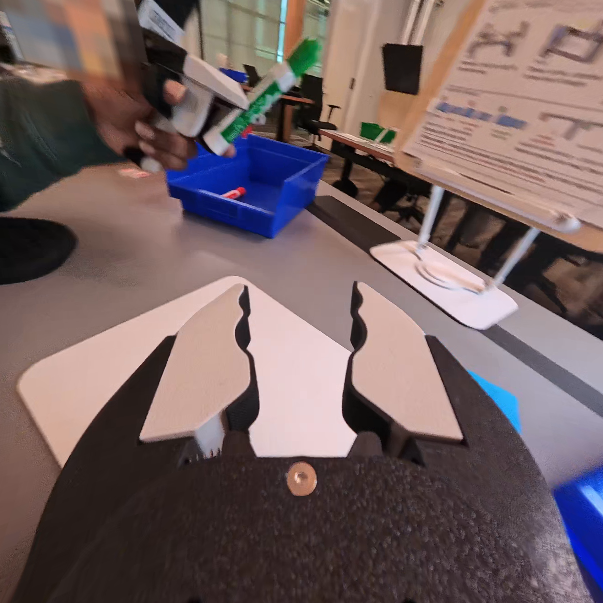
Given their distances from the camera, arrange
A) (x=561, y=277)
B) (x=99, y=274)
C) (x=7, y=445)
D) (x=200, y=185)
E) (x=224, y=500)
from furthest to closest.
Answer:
(x=561, y=277) → (x=200, y=185) → (x=99, y=274) → (x=7, y=445) → (x=224, y=500)

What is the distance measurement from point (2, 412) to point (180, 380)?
0.218 m

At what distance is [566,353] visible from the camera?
360 mm

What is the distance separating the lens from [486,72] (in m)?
0.328

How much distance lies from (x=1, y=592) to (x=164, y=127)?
345mm

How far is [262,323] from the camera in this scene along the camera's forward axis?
29.3 cm

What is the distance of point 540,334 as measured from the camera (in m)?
0.379

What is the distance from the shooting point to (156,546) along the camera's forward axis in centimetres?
4.1

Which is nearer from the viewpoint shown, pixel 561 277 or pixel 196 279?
pixel 196 279

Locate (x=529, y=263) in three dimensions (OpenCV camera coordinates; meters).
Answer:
(1.511, -0.253, 1.675)

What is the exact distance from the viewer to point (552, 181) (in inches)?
11.22

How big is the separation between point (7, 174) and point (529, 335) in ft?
2.179

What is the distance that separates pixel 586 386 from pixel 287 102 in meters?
3.520

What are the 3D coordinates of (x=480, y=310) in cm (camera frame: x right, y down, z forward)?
(27.8, 1.4, 39.4)

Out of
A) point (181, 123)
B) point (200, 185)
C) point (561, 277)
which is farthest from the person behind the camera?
point (561, 277)

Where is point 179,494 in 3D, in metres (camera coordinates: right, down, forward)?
(-0.023, 0.036, 0.047)

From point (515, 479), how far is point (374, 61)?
19.431 feet

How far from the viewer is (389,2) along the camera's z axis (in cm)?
379.4

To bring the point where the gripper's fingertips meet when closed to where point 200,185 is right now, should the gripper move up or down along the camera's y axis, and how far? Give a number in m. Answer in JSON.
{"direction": "up", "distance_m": 0.225}

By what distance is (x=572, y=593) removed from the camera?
4.0 cm

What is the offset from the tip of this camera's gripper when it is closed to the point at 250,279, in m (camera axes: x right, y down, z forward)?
(-0.071, -0.023, 0.209)

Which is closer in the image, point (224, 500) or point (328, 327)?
point (224, 500)

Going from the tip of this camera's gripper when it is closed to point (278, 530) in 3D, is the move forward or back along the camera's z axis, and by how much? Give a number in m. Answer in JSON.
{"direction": "back", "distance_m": 0.101}

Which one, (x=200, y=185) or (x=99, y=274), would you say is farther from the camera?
(x=200, y=185)

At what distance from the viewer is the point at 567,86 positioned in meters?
0.277

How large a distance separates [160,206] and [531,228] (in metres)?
0.587

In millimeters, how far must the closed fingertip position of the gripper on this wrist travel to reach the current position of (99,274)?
294
